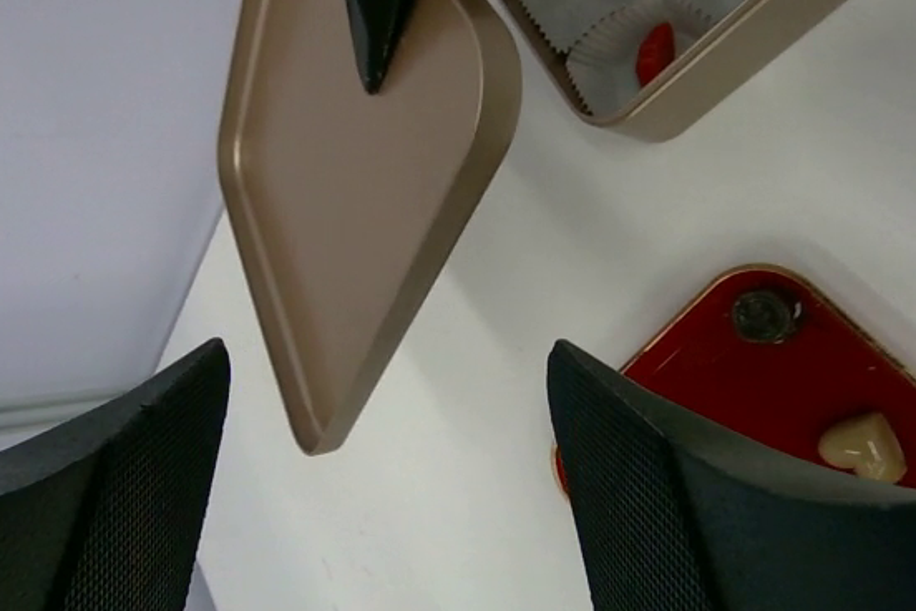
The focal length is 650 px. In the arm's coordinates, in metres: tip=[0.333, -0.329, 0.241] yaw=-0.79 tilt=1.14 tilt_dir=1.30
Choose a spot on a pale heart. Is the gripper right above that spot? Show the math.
Pale heart: pixel (860, 445)
Spot straight below the gripper: (734, 327)
Gap right in the picture ≈ 0.050 m
Gap up in the picture ≈ -0.046 m
Picture right, in the arm's axes = (cos(yaw), sin(yaw)) = (cos(-0.79), sin(-0.79)) = (0.704, -0.710)
Picture up, in the arm's axes = (-sin(yaw), cos(yaw)) = (0.710, 0.704)
Move = gap right × picture right + gap up × picture up = 0.050 × (0.704, -0.710) + (-0.046) × (0.710, 0.704) = (0.003, -0.068) m
Target = tip + move = (0.333, -0.329) + (0.003, -0.068) = (0.336, -0.397) m
Length of the move = √(0.003² + (-0.068)²) = 0.068 m
Lined up (within 0.02 m)? 0.068 ≥ 0.02, so no
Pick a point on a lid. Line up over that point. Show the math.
Lid: pixel (352, 188)
Spot straight below the gripper: (734, 327)
Gap right in the picture ≈ -0.062 m
Gap up in the picture ≈ 0.051 m
Picture right, in the arm's axes = (cos(yaw), sin(yaw)) = (cos(-0.79), sin(-0.79)) = (0.704, -0.710)
Picture up, in the arm's axes = (-sin(yaw), cos(yaw)) = (0.710, 0.704)
Move = gap right × picture right + gap up × picture up = -0.062 × (0.704, -0.710) + 0.051 × (0.710, 0.704) = (-0.007, 0.080) m
Target = tip + move = (0.333, -0.329) + (-0.007, 0.080) = (0.326, -0.249) m
Length of the move = √((-0.007)² + 0.080²) = 0.080 m
Lined up already (within 0.02 m)? 0.080 ≥ 0.02, so no
